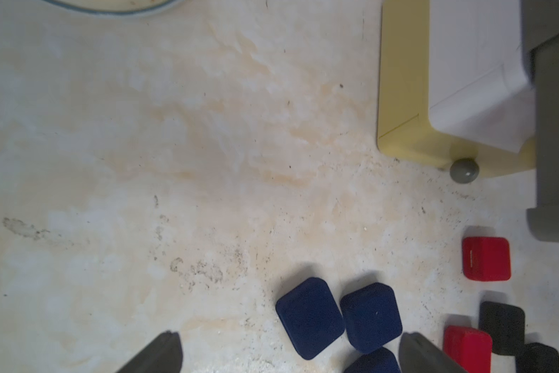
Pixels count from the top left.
| gripper approach distance the yellow bottom tier @ (403, 89) | 21.8 centimeters. |
| Image vertical correction to aim the jaws at the yellow bottom tier @ (403, 89) | Up. |
| gripper lateral delta to the navy boxes @ (309, 316) | Right by 2.5 centimeters. |
| lateral move to align with the yellow bottom tier @ (403, 89) | Right by 12.9 centimeters. |
